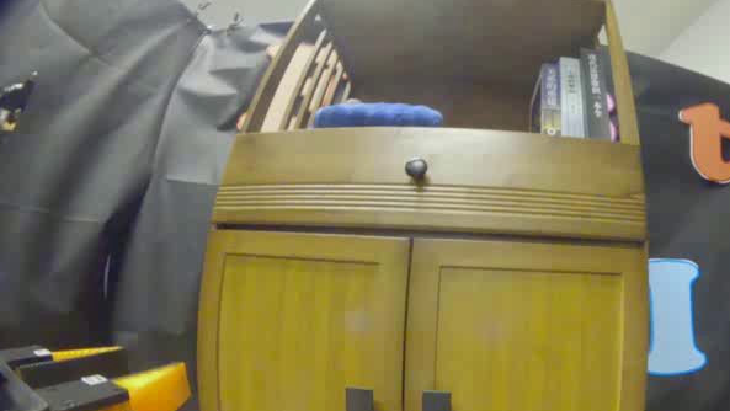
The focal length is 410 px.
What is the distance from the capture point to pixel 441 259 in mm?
408

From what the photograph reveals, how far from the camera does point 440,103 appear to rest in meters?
0.91

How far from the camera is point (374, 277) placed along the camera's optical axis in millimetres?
423

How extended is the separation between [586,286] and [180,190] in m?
0.80

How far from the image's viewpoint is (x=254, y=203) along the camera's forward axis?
49.5cm

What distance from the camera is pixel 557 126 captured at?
0.56 meters

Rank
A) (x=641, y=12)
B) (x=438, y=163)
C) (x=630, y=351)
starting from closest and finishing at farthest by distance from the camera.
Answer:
(x=630, y=351)
(x=438, y=163)
(x=641, y=12)

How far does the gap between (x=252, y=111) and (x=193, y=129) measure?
435 mm

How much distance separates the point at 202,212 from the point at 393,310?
578 millimetres

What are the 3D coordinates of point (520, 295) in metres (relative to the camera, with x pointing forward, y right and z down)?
(0.370, 0.157, 0.105)

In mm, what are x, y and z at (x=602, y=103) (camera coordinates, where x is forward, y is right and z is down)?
(493, 331, -188)

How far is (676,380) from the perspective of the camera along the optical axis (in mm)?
532

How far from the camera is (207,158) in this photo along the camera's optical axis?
2.973 ft

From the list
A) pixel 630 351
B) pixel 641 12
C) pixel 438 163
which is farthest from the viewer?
pixel 641 12

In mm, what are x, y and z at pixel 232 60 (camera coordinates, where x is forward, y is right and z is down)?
(1004, -407, -456)

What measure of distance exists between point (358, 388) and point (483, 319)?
0.16 meters

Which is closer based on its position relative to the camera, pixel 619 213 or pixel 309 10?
pixel 619 213

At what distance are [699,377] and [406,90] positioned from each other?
1.02 m

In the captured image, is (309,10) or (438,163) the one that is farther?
(309,10)

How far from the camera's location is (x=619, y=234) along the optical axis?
0.36m

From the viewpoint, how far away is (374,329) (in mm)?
403

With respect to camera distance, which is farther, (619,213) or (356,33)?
(356,33)

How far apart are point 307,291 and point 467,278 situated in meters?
0.18
